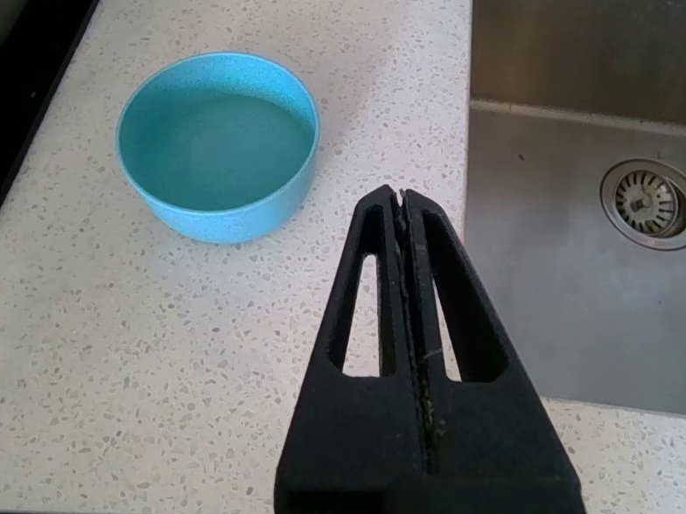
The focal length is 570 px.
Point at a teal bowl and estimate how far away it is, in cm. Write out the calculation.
Pixel: (220, 122)
Opposite edges: (117, 147), (316, 147)
Apparent span = 316 - 117 = 199 px
Physical span ≈ 12.3 cm
Depth = focal length · physical span / apparent span = 570 · 12.3 / 199 = 35.2 cm
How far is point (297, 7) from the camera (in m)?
0.449
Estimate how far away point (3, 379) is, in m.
0.322
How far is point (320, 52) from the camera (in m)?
0.429
